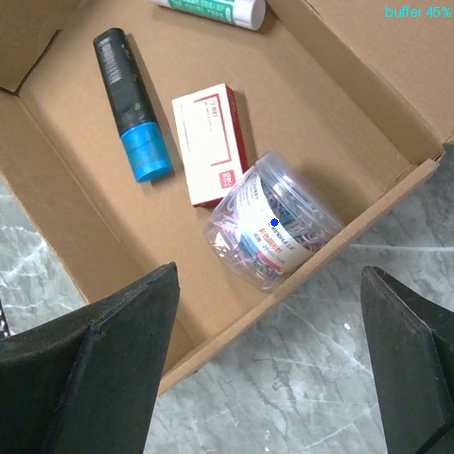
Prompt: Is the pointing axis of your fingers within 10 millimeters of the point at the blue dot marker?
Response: no

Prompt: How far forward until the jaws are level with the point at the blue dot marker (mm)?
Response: 47 millimeters

